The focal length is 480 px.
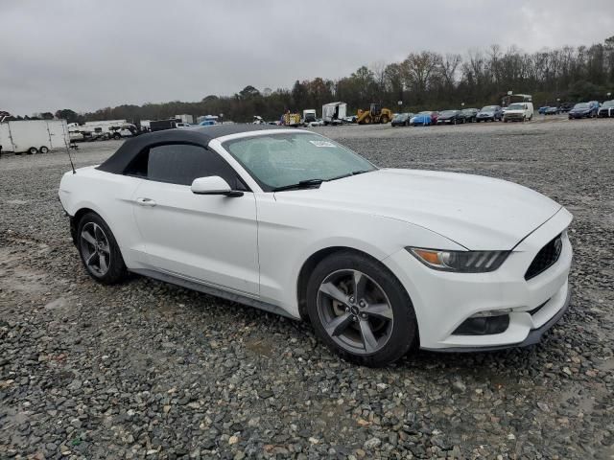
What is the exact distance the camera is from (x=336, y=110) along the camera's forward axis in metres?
70.1

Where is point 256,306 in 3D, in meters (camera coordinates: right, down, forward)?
(-0.36, 0.54, 3.38)

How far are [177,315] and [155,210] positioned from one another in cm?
89

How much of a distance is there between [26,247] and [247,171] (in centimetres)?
450

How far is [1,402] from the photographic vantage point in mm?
2859

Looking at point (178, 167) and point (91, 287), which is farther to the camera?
point (91, 287)

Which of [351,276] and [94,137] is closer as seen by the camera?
[351,276]

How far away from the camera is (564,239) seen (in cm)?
319

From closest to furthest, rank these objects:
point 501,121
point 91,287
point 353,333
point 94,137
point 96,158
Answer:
point 353,333, point 91,287, point 96,158, point 501,121, point 94,137

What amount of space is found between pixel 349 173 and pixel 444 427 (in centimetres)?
207

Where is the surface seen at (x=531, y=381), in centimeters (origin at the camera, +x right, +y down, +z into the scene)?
(129, 87, 273)

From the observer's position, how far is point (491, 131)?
27422 millimetres

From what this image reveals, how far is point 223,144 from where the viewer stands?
3.67 metres

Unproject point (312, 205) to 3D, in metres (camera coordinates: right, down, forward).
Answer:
(0.03, -0.16, 3.03)

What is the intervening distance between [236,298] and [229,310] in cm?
49

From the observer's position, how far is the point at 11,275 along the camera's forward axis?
5219mm

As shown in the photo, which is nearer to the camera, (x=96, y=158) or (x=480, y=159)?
(x=480, y=159)

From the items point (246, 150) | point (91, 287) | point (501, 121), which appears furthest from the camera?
point (501, 121)

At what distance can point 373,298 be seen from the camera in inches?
113

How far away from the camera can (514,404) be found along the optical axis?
256 centimetres

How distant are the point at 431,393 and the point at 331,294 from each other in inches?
31.8

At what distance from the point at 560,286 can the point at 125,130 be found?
62.2 metres

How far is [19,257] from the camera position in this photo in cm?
595
